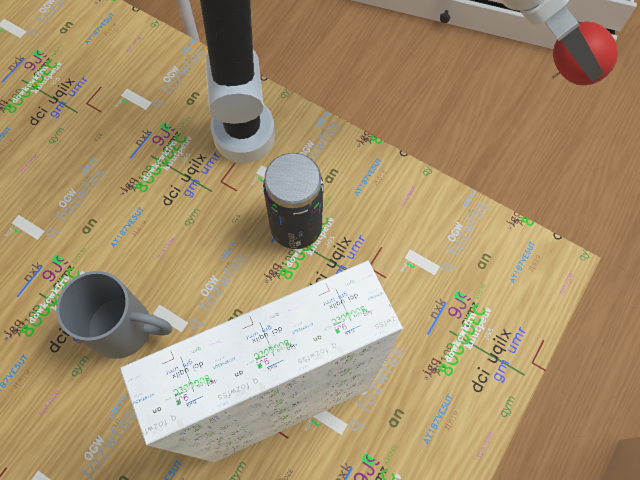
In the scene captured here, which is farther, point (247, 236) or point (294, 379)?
point (247, 236)

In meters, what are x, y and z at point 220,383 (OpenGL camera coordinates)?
(-0.066, -0.095, -0.429)

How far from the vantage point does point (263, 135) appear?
80.3cm

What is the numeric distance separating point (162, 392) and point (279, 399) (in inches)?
3.92

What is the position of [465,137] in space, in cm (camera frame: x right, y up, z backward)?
(36.2, 25.5, -161.5)

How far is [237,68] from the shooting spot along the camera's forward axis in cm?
66.9

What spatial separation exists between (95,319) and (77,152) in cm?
22.6

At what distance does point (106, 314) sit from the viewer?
0.753 m

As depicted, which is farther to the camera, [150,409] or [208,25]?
[208,25]

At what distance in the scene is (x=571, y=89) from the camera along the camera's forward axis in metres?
1.667

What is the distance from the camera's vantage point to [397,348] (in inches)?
29.34

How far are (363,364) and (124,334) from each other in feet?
0.939

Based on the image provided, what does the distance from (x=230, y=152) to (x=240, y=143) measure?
17mm

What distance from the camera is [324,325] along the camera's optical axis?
0.444 m

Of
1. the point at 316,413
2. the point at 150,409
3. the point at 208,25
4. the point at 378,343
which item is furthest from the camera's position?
the point at 316,413

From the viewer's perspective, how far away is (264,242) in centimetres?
79.0

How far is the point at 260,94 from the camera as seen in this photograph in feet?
2.354
